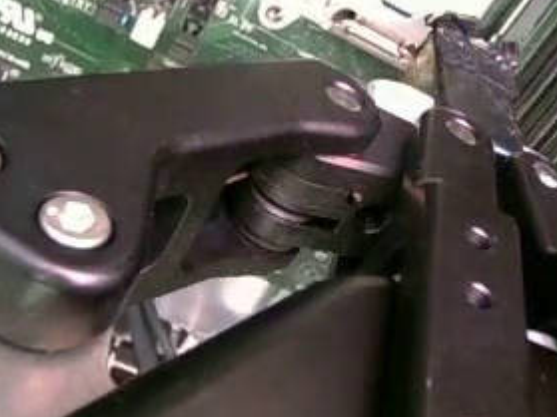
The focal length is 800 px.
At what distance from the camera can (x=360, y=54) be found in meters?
0.23

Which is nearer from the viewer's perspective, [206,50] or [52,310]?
[52,310]

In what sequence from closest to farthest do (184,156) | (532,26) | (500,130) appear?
(184,156) < (500,130) < (532,26)

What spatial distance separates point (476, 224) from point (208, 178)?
3.3 centimetres

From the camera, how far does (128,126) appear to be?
0.09m

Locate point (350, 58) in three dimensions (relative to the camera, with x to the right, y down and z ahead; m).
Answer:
(0.022, -0.045, 0.235)

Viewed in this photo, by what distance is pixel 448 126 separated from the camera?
11.7 cm

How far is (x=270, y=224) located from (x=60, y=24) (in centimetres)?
15.5

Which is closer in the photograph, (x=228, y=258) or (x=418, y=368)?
(x=418, y=368)

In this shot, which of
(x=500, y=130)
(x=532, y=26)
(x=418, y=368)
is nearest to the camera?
(x=418, y=368)

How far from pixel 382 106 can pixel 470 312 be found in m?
0.06

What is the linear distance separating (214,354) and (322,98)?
0.05m

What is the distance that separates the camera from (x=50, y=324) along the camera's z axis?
0.238 ft

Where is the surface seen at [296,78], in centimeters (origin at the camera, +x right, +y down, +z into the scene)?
(0.3, -1.8, 11.2)

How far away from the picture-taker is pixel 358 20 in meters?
0.22

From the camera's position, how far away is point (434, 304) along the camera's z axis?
3.08 inches

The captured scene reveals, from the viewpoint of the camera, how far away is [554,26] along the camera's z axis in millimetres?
218

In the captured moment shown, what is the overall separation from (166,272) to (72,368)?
2.5 cm

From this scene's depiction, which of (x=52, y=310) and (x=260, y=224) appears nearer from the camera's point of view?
(x=52, y=310)

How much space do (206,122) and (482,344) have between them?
4.1 centimetres

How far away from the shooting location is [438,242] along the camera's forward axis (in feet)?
0.29

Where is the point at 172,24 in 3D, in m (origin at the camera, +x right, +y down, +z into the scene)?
(-0.029, -0.051, 0.220)

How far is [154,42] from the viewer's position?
220mm
